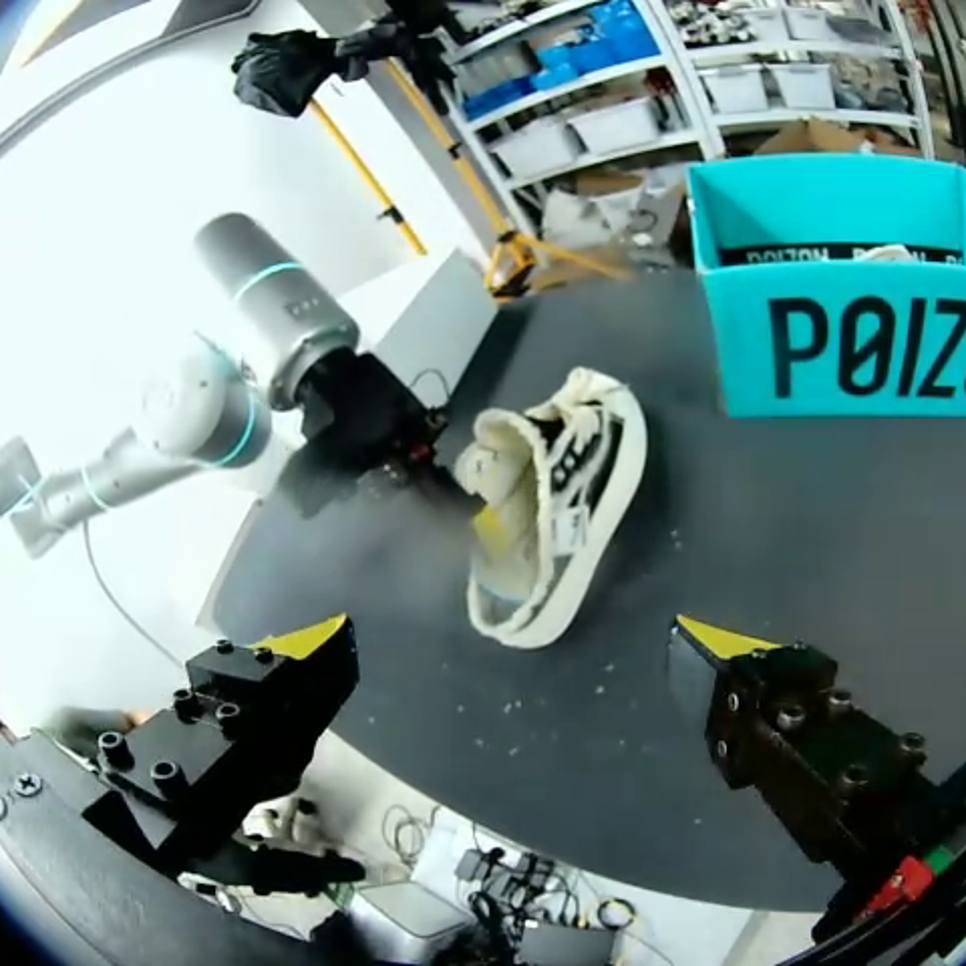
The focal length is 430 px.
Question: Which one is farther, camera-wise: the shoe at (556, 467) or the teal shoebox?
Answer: the teal shoebox

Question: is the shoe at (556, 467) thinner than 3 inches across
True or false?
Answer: false

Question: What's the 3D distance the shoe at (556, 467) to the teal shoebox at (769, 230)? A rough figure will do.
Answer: 17 inches

